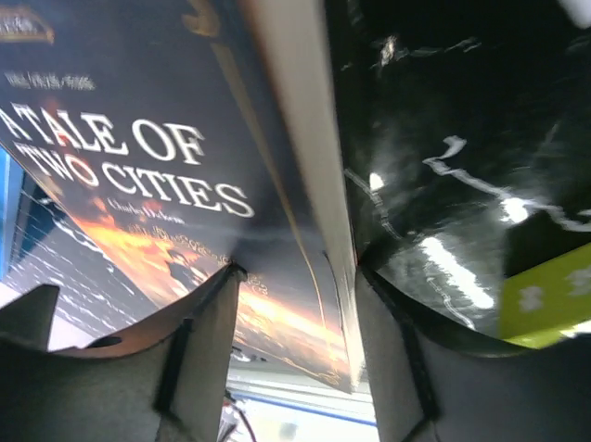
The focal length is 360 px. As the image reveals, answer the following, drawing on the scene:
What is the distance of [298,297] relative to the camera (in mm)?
140

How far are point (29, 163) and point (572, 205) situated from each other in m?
0.191

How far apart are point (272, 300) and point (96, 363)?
0.110 metres

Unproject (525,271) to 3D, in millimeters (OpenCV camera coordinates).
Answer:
(71, 16, 110)

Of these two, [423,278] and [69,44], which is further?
[423,278]

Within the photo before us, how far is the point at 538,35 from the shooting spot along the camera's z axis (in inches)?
2.59

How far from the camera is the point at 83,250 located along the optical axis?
29.2cm

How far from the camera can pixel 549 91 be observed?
72 millimetres

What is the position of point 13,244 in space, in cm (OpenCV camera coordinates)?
(-29.4, 2.4, 37.7)

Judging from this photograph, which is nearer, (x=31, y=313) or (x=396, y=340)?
(x=396, y=340)

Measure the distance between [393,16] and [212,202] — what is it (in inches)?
2.77

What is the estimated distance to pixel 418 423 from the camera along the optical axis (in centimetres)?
6.7

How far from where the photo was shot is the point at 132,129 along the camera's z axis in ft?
0.331

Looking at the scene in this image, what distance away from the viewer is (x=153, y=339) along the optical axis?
0.074 meters

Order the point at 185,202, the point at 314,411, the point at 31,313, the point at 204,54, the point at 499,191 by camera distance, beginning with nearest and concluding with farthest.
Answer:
1. the point at 204,54
2. the point at 499,191
3. the point at 185,202
4. the point at 31,313
5. the point at 314,411

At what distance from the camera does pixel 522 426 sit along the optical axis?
41 millimetres

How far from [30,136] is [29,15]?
58 mm

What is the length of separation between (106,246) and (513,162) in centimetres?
18.8

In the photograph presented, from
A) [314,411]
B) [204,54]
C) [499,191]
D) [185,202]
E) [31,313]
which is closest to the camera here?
[204,54]

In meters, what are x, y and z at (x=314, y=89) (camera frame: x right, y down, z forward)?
(0.005, -0.031, 0.085)

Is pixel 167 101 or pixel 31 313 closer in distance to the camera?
pixel 167 101

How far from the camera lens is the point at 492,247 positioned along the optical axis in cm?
10.9

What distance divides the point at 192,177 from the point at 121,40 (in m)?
0.039
